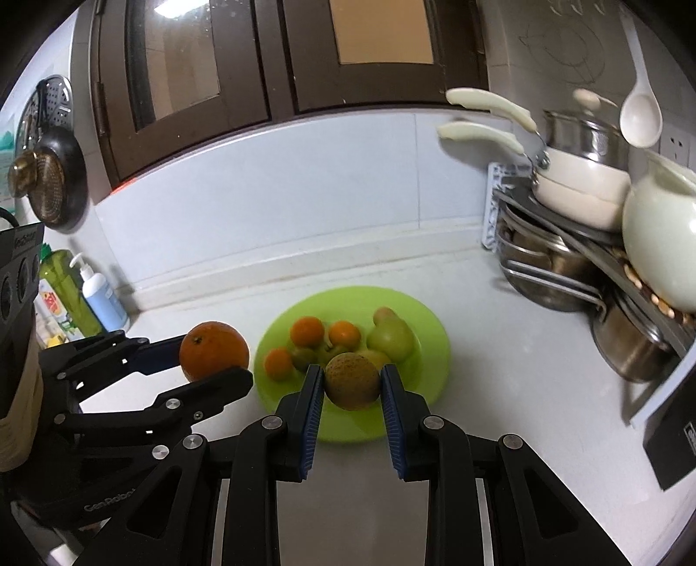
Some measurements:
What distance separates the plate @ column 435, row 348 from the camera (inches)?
11.1 inches.
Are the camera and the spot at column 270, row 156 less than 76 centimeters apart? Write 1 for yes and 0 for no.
1
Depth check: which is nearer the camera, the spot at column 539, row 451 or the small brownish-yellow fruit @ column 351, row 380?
The small brownish-yellow fruit @ column 351, row 380.
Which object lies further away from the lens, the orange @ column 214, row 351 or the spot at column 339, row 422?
The spot at column 339, row 422.
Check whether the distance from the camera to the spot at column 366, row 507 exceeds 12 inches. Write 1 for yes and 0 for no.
0
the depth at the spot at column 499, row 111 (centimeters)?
25.3 centimeters.
